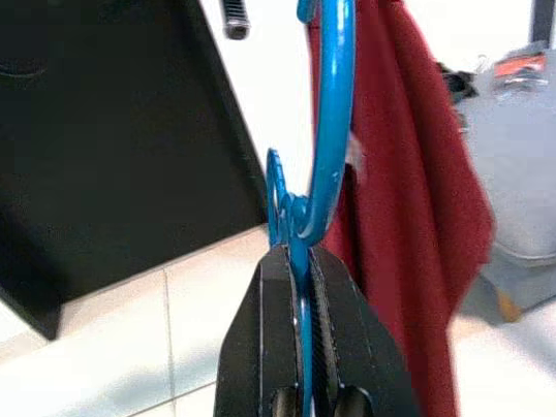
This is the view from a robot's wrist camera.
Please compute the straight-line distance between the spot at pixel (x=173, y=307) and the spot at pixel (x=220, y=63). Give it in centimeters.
Close to 74.2 cm.
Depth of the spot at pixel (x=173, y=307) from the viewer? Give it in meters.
Estimated at 1.283 m.
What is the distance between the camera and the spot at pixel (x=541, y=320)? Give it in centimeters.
95.0 cm.
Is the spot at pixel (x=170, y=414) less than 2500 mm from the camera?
Yes.
